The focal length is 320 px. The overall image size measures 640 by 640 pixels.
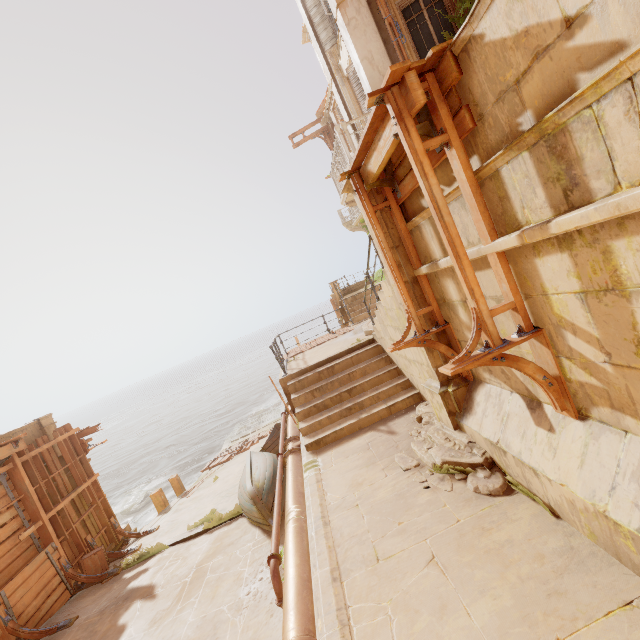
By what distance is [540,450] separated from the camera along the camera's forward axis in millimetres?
3363

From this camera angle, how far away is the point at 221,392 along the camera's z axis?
62625 mm

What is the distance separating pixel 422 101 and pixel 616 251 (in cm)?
190

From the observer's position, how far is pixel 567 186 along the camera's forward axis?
2230mm

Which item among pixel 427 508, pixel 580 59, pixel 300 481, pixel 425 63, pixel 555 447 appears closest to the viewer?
pixel 580 59

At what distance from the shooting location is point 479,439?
4.44 m

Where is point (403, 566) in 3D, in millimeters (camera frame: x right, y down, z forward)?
(913, 2696, 3500)

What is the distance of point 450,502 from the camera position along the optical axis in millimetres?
4090

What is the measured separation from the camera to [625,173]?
73.7 inches

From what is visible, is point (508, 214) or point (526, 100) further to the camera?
point (508, 214)

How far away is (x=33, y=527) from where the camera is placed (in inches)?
353

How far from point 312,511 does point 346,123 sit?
9103mm

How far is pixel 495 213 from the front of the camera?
2.98 m

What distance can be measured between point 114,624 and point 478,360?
961 centimetres

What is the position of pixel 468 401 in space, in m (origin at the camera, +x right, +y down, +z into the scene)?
(2.22, 1.22, 4.78)

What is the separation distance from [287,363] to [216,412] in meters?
38.6

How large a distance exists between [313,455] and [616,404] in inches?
215

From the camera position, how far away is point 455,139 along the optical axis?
2.94m

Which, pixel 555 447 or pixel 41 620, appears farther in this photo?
pixel 41 620

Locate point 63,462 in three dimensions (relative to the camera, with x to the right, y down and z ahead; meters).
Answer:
(-9.01, 5.01, 11.24)

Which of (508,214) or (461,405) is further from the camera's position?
(461,405)

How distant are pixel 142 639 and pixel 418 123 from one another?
9968 millimetres

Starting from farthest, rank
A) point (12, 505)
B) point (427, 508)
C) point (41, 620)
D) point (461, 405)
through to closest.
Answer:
1. point (12, 505)
2. point (41, 620)
3. point (461, 405)
4. point (427, 508)
